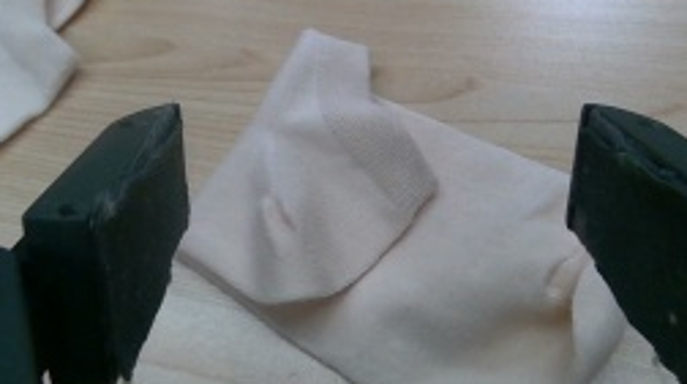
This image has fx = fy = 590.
(1) What's the z-distance of the fabric @ 377,230 from the camera, in centimeters? Number only.
Solution: 17.4
(2) How long do you think the fabric @ 377,230 is, in centimeters? Number only.
Solution: 12.3
(3) What's the minimum gripper opening that fits around the fabric @ 377,230, in centimeters? Number only.
Solution: 8.1
